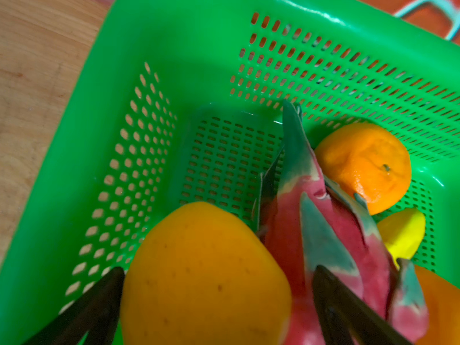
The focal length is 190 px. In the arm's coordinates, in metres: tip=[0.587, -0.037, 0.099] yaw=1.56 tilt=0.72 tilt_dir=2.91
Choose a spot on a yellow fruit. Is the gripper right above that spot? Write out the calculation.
Yellow fruit: at (199, 292)
Spot straight below the gripper: (215, 277)
Offset right in the image ~ -0.011 m
Offset up in the image ~ 0.001 m
Image right, in the arm's axes = (cos(yaw), sin(yaw)) = (cos(1.56), sin(1.56)) = (0.011, 1.000)
Image up, in the arm's axes = (-sin(yaw), cos(yaw)) = (-1.000, 0.011)
Move = offset right * image right + offset up * image up = -0.011 * (0.011, 1.000) + 0.001 * (-1.000, 0.011) = (-0.001, -0.011) m
Target = tip + move = (0.587, -0.037) + (-0.001, -0.011) = (0.586, -0.048) m
Length of the move = sqrt((-0.001)**2 + (-0.011)**2) = 0.011 m
Lined up (within 0.02 m)? 0.011 < 0.02, so yes
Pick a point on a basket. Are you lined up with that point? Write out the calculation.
Basket: at (206, 74)
Spot straight below the gripper: (215, 277)
Offset right in the image ~ -0.002 m
Offset up in the image ~ 0.126 m
Image right, in the arm's axes = (cos(yaw), sin(yaw)) = (cos(1.56), sin(1.56)) = (0.011, 1.000)
Image up, in the arm's axes = (-sin(yaw), cos(yaw)) = (-1.000, 0.011)
Move = offset right * image right + offset up * image up = -0.002 * (0.011, 1.000) + 0.126 * (-1.000, 0.011) = (-0.126, -0.001) m
Target = tip + move = (0.587, -0.037) + (-0.126, -0.001) = (0.461, -0.038) m
Length of the move = sqrt((-0.126)**2 + (-0.001)**2) = 0.126 m
Lined up (within 0.02 m)? 0.126 >= 0.02, so no
